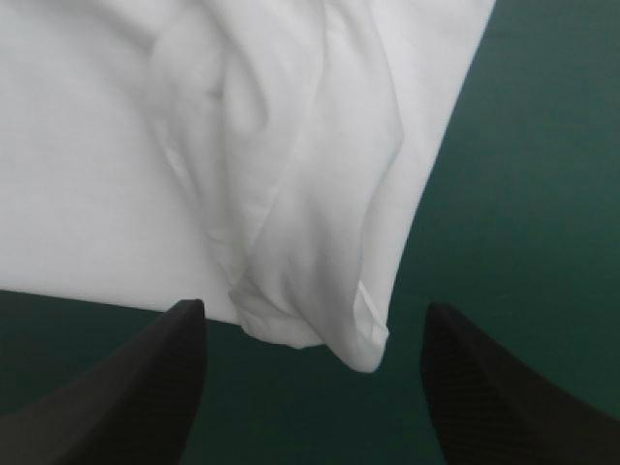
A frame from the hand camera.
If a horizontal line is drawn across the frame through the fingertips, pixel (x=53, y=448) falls below it.
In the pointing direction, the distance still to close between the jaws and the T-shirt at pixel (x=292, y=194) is 1.4 in.
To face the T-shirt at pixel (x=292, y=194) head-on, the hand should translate 0.3 in left and 1.0 in up.
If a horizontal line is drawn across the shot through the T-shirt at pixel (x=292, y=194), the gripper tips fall below it.
